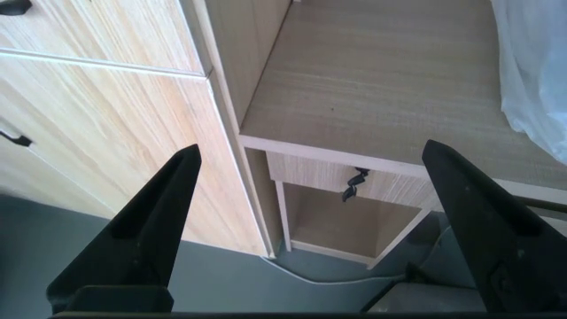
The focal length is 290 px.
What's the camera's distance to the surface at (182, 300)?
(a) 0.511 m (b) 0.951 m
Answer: (b)
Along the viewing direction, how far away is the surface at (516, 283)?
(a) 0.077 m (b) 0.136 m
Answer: (a)
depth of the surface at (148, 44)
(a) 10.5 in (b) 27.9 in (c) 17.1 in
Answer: (a)
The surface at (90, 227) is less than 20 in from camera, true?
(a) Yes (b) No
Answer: (b)
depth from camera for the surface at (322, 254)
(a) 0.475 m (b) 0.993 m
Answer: (b)
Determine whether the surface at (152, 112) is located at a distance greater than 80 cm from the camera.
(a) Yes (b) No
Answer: (b)
